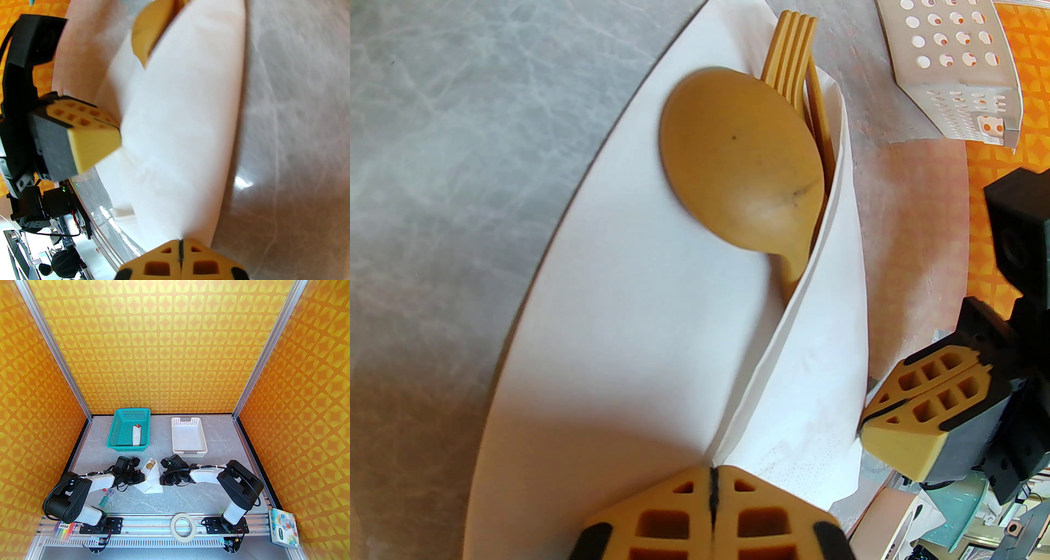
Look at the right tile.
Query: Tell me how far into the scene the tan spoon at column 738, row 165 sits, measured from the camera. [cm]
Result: 7.0
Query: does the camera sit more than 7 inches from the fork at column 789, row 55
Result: No.
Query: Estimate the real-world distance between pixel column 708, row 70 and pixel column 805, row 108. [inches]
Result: 1.3
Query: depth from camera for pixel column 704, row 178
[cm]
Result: 6.9
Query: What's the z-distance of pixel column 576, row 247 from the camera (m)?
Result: 0.061
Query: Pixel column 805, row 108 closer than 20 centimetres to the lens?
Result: Yes.
